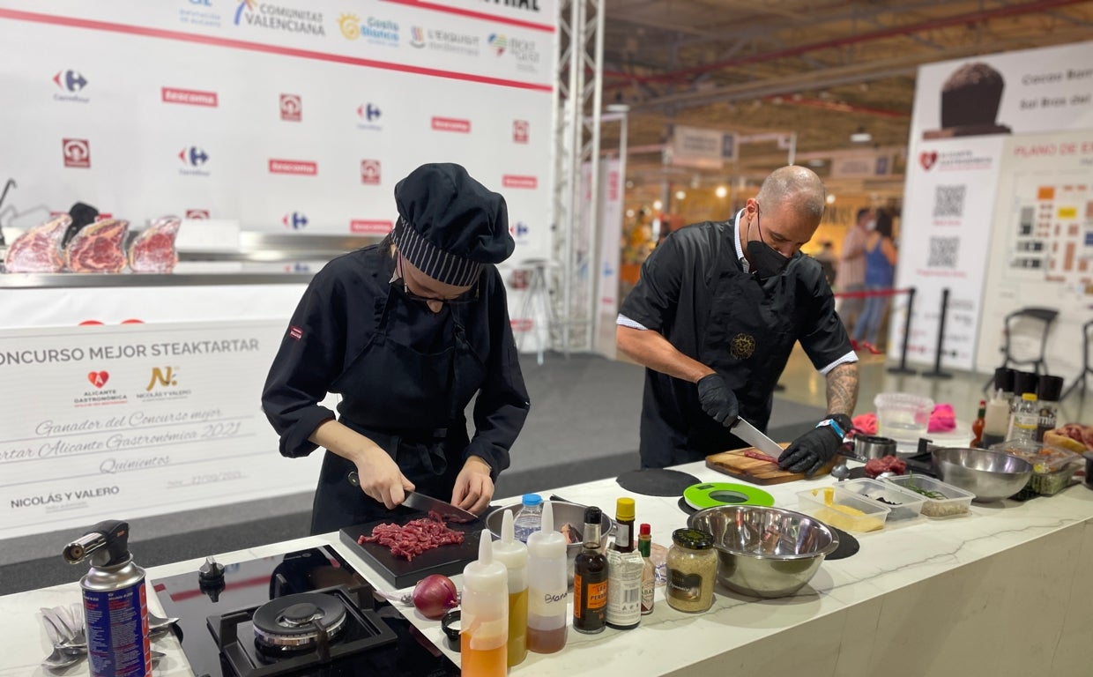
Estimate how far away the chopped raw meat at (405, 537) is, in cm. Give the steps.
Edge pixels: (359, 544), (448, 525)
Actual span ≈ 19.3 cm
Apparent span = √((448 - 359)² + (544 - 525)²) = 91 px
Focal length ≈ 730 px
Depth = focal length · actual span / apparent span = 730 · 19.3 / 91 = 154.8 cm
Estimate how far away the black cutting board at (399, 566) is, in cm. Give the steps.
Edge pixels: (342, 541), (485, 524)
Actual span ≈ 29.1 cm
Apparent span = √((485 - 342)² + (541 - 524)²) = 144 px
Depth = focal length · actual span / apparent span = 730 · 29.1 / 144 = 147.5 cm
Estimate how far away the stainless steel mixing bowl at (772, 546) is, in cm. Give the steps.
Edge pixels: (688, 527), (836, 534)
Actual span ≈ 31.7 cm
Apparent span = √((836 - 688)² + (534 - 527)²) = 148 px
Depth = focal length · actual span / apparent span = 730 · 31.7 / 148 = 156.4 cm
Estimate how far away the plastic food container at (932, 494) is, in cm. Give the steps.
Edge pixels: (881, 478), (967, 513)
Actual span ≈ 24.9 cm
Apparent span = √((967 - 881)² + (513 - 478)²) = 93 px
Depth = focal length · actual span / apparent span = 730 · 24.9 / 93 = 195.5 cm
